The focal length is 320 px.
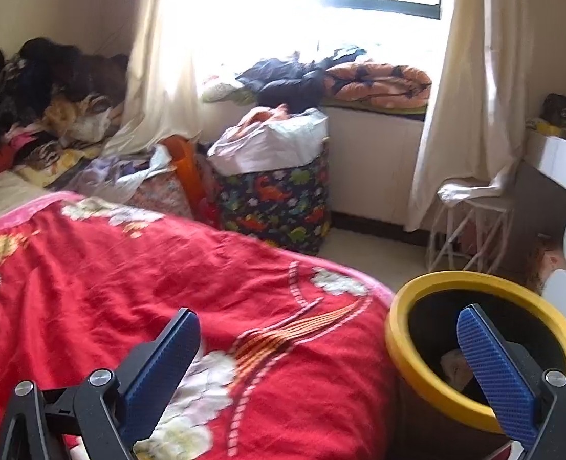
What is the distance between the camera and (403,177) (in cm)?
145.0

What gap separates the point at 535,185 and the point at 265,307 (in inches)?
56.06

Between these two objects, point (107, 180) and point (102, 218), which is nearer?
point (102, 218)

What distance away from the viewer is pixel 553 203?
108.9 cm

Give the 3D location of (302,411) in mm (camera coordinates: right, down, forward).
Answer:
(12, 158, 243)

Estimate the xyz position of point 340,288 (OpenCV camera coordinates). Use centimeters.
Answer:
(7.4, 7.7, 40.7)

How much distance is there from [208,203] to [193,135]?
0.410m

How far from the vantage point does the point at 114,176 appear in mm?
1258

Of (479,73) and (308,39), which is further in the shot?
(308,39)

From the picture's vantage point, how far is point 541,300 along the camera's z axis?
0.338m

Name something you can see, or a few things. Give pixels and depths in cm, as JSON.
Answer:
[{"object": "red floral blanket", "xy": [95, 290], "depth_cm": 35.4}, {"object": "bin", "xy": [479, 413], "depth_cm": 19.6}]

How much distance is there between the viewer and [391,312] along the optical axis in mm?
332

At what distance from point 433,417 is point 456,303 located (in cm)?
19.7

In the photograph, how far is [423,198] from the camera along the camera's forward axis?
128.1cm

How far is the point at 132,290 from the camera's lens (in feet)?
1.208

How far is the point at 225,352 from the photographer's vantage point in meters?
0.302

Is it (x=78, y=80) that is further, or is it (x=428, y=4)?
(x=428, y=4)

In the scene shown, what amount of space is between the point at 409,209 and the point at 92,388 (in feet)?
4.770
